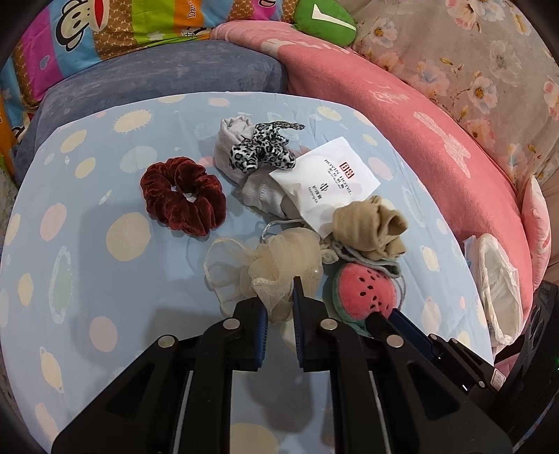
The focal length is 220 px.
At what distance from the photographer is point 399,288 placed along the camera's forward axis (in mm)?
196

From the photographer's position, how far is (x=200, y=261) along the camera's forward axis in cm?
16.3

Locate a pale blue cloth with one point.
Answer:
(87, 209)

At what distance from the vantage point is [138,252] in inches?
5.94

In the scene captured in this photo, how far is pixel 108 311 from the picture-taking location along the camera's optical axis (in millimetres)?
119

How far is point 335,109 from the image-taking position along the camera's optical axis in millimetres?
378

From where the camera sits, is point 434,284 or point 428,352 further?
point 434,284

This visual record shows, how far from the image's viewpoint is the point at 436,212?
0.294 meters

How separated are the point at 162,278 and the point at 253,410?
123 millimetres

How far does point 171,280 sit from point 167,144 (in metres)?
0.164

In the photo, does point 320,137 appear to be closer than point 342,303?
No

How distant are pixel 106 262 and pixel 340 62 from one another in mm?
737

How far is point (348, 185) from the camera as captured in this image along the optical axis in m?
0.186

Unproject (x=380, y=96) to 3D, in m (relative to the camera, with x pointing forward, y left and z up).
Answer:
(0.409, -0.242, 0.314)

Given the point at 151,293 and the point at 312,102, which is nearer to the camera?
the point at 151,293

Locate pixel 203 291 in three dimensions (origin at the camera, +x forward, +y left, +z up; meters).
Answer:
(0.152, 0.058, -0.049)

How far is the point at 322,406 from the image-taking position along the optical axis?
0.405ft

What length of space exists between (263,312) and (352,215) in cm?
9.8
